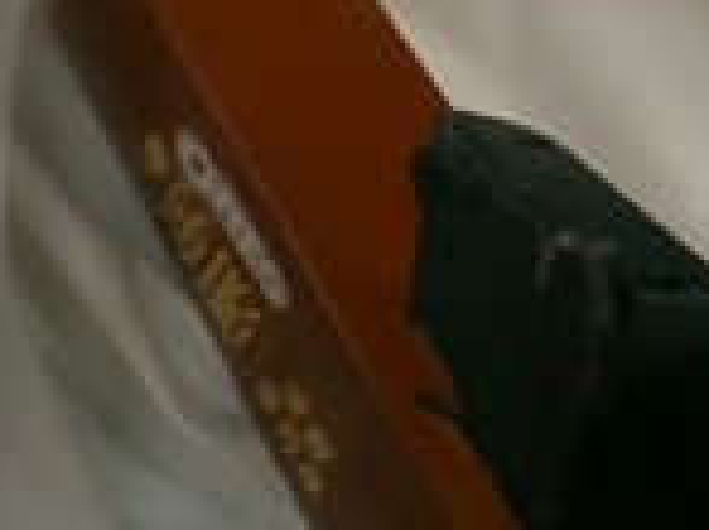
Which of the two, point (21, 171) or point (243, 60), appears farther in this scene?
point (21, 171)

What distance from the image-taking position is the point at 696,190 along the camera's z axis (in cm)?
26.6

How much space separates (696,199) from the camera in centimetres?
26.6

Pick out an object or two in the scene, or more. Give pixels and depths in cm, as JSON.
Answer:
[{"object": "orange box", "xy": [248, 166], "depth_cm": 19.6}]

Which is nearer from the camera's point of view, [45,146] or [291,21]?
[291,21]

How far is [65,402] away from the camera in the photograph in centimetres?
22.2

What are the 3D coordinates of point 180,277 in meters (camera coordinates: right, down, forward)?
(-0.040, 0.003, 0.239)

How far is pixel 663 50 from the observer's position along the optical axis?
0.855 feet

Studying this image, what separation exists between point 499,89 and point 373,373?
11.8cm

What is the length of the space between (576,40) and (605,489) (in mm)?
197

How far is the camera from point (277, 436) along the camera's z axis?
0.225 m

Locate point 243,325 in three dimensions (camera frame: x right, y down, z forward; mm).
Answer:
(-23, 12, 219)

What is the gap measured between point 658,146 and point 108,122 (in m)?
0.128

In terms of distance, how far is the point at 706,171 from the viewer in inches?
10.42

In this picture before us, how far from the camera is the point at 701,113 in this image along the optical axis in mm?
262

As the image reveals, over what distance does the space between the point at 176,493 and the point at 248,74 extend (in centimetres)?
9.0

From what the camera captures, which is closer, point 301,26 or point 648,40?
point 301,26

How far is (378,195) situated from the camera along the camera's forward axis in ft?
0.663
